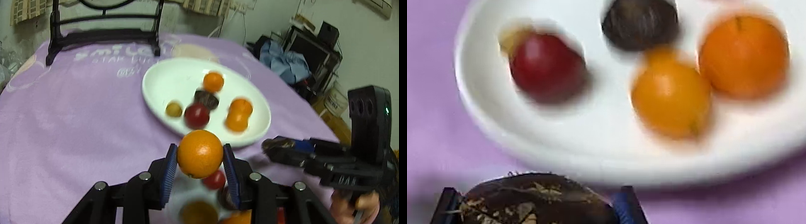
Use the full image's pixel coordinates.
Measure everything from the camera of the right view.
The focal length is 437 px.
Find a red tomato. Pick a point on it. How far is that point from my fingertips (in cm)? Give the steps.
Where the fingertips would meet: at (545, 208), depth ≈ 12.9 cm
Red tomato: at (548, 66), depth ≈ 21.7 cm
Forward = object depth − fingertip depth = 21.7 − 12.9 = 8.8 cm
Right of the fingertips ≈ 0.2 cm
Down from the fingertips ≈ -4.8 cm
Total distance = √(forward² + right² + down²) = √(8.8² + 0.2² + (-4.8)²) = 10.0 cm
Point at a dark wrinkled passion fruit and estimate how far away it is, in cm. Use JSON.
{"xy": [539, 223], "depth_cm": 10.4}
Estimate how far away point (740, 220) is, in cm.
15.9
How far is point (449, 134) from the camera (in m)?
0.265
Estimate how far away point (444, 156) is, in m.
0.252
